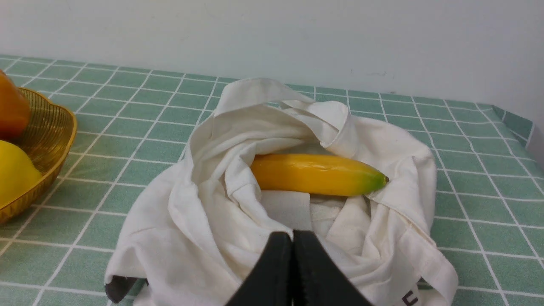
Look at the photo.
> Looking at this photo, what's the depth of the banana at (x=317, y=174)? Roughly is fine.
322 mm.
> What's the distance from my viewpoint to the spot at (x=97, y=258)? Roughly is fine.
292 mm.
> Find the distance between the spot at (x=67, y=77) and the camera. Roughly is fine.
514 mm.
> From where this photo was taken, how far away is the spot at (x=66, y=287)? Roughly is fine.
270 mm.
> how much further is the spot at (x=124, y=13) than the spot at (x=291, y=179) from the cam
Roughly is fine.
181 mm.
